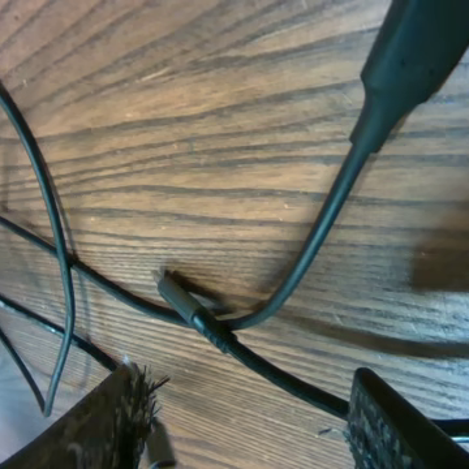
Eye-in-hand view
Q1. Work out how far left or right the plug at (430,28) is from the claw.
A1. Right: 3.0 centimetres.

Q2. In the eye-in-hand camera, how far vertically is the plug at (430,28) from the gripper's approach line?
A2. Up: 7.3 centimetres.

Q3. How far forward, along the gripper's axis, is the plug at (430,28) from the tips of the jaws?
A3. 0.8 centimetres.

